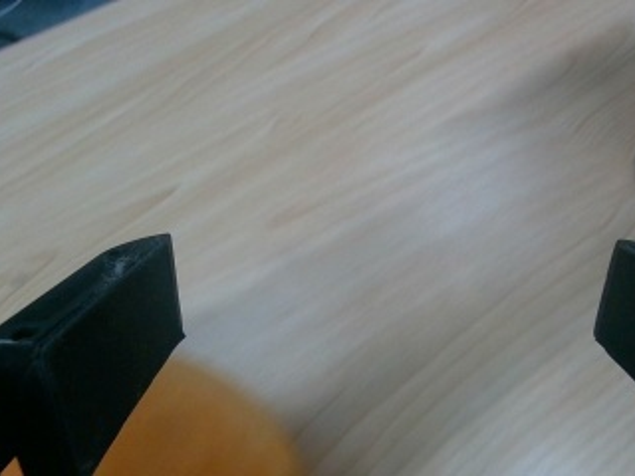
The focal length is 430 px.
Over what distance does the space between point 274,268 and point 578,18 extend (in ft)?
0.829

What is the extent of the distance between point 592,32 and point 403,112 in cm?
13.5

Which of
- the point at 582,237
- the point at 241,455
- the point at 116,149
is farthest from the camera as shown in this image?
the point at 116,149

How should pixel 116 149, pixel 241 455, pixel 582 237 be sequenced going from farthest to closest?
pixel 116 149, pixel 582 237, pixel 241 455

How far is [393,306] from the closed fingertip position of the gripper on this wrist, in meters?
0.094

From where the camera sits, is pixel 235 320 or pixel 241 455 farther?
pixel 235 320

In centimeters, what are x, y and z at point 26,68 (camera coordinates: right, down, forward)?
(-21.0, -12.3, 32.5)

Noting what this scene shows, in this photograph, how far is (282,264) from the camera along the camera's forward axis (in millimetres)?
221

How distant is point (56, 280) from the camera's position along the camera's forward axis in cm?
23.8

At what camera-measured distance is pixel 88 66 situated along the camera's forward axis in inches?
12.42

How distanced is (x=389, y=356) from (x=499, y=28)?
0.736 feet

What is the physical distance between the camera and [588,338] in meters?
0.181

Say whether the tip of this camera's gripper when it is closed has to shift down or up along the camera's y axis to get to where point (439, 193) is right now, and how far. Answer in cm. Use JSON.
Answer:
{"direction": "up", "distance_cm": 3.1}

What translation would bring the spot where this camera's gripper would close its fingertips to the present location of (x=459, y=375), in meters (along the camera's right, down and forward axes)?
(0.044, 0.052, 0.070)

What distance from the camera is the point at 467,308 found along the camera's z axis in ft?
0.640

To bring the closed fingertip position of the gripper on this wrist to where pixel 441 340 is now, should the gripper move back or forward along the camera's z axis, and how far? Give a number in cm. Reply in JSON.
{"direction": "forward", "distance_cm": 7.8}

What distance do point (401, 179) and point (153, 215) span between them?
139 millimetres

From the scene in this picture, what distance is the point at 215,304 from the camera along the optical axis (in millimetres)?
217

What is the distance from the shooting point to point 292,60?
0.288 meters

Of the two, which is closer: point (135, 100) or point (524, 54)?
point (524, 54)

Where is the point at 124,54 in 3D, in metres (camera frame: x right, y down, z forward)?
(-0.137, -0.131, 0.316)

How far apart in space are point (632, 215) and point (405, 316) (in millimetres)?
125

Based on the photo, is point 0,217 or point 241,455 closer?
point 241,455

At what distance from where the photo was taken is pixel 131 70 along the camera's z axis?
1.008 feet

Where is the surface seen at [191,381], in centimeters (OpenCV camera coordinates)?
(-5.7, 6.5, 19.8)

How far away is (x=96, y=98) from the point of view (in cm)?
29.9

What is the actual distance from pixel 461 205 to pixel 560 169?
0.058m
